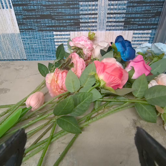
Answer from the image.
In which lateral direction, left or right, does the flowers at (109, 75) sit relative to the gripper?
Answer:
Right.
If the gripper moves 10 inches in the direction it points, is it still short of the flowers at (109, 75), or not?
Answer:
Nope.
